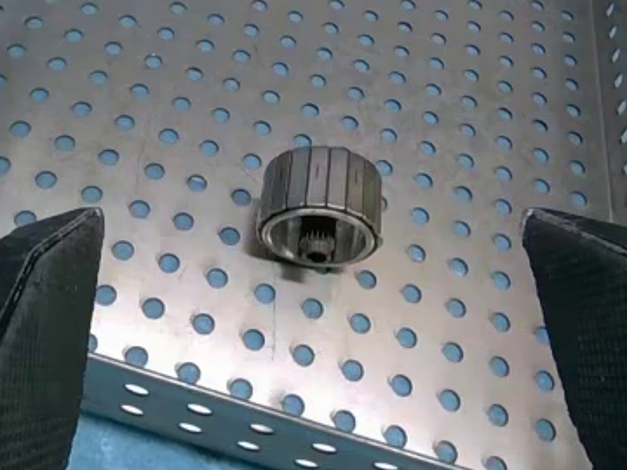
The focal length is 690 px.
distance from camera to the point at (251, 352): 0.191 m
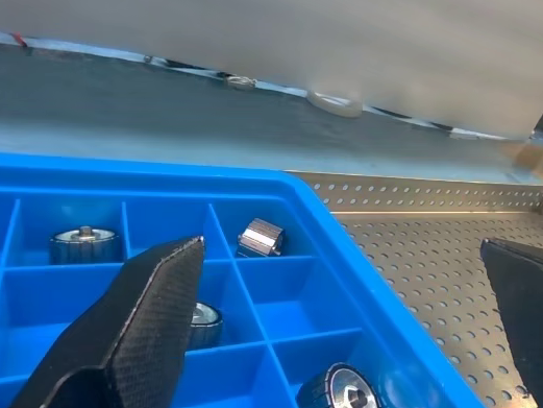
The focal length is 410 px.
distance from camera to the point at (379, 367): 0.179 m
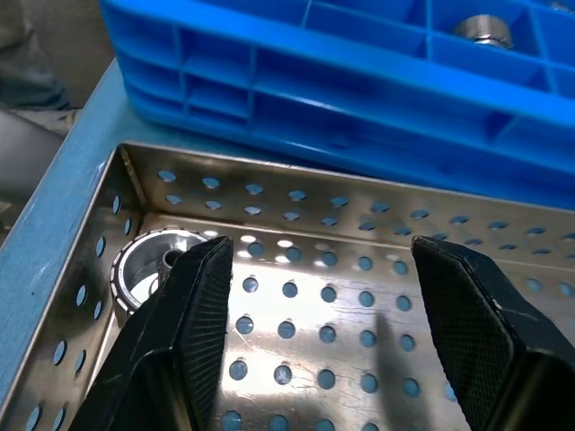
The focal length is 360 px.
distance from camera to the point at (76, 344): 0.096 m
